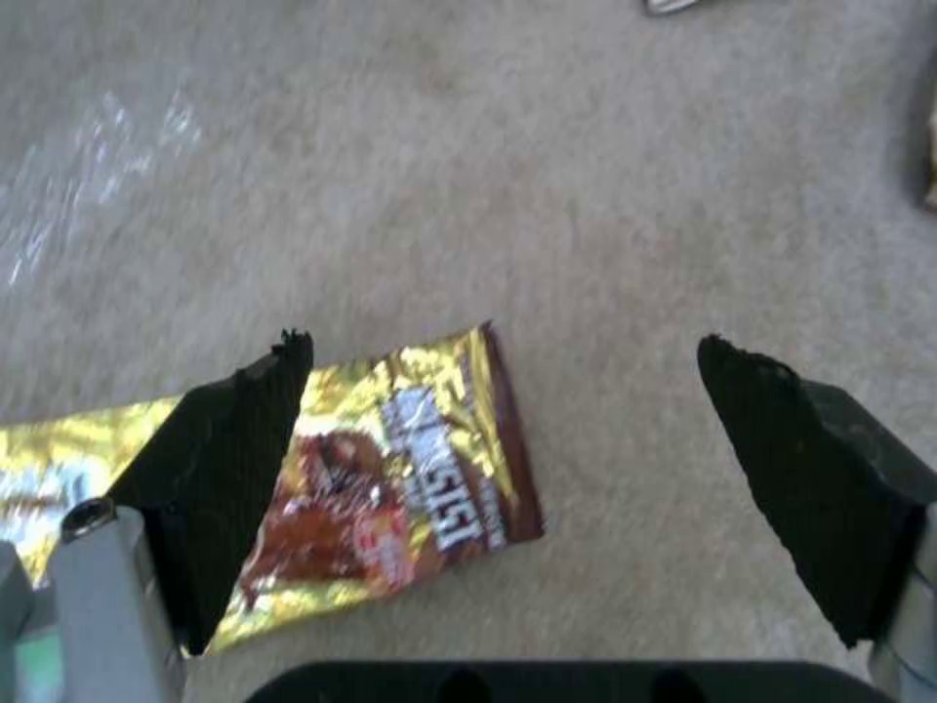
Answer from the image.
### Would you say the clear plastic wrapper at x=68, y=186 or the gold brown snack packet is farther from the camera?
The clear plastic wrapper.

